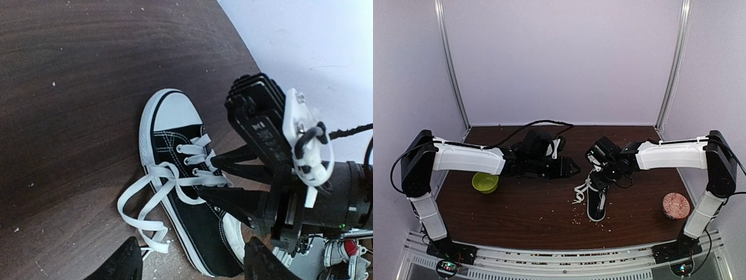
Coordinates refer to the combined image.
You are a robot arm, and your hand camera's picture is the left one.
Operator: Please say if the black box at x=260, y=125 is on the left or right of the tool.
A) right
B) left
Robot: A
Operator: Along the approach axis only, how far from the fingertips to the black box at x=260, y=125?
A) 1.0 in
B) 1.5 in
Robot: A
